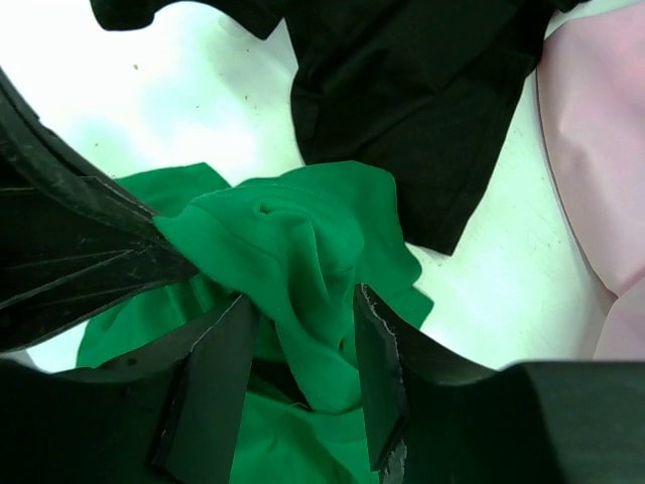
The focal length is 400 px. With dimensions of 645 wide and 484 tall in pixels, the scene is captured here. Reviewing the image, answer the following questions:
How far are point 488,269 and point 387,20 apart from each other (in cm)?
21.9

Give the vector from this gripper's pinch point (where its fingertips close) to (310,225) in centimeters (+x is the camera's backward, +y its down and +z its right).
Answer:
(-0.8, -2.6, 0.2)

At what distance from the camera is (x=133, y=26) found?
18.0cm

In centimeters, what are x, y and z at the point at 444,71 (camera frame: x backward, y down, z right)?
(-33.3, -15.0, 10.4)

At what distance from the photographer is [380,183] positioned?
0.304 metres

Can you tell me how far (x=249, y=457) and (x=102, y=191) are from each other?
216 millimetres

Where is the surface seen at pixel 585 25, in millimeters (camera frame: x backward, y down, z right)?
(-308, -175, 207)

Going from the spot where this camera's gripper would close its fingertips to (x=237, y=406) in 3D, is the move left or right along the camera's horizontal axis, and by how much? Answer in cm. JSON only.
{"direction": "left", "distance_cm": 2.0}

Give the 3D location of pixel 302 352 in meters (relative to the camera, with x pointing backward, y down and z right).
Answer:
(-0.167, 0.044, -0.008)

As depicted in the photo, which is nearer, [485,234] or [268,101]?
[485,234]

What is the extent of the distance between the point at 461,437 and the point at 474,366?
0.026m

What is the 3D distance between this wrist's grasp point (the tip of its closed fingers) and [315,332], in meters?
0.027

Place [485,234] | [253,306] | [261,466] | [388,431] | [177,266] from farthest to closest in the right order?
[485,234] > [261,466] > [177,266] > [253,306] > [388,431]

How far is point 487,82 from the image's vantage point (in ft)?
1.098

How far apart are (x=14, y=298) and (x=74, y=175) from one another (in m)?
0.043

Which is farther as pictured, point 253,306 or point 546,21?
point 546,21

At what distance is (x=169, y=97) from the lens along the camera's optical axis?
347 mm

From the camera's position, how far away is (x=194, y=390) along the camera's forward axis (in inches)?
3.11

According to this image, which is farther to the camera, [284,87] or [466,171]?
[284,87]

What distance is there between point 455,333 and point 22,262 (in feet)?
0.902

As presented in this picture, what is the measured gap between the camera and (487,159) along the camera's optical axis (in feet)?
1.070

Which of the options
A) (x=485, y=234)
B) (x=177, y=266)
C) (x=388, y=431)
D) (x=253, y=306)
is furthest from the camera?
(x=485, y=234)

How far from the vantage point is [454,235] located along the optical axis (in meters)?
0.303

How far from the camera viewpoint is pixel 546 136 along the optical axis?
0.325m

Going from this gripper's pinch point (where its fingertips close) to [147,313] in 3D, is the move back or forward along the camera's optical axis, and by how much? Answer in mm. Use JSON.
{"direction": "forward", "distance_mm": 80}

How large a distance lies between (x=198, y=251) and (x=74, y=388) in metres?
0.102

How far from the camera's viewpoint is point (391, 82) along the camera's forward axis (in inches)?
12.91
